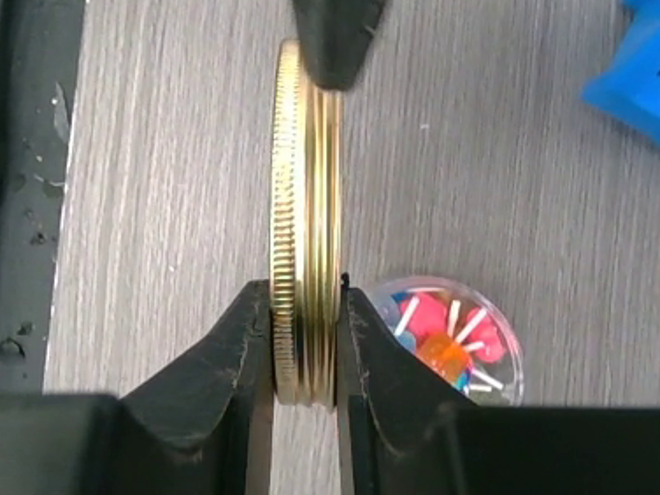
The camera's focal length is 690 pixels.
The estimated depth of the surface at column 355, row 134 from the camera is 34.0 centimetres.
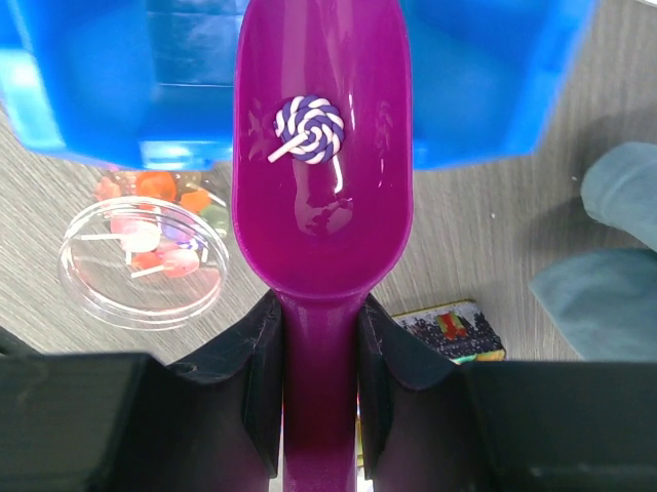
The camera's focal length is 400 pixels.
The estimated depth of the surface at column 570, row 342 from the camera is 26.1 centimetres.
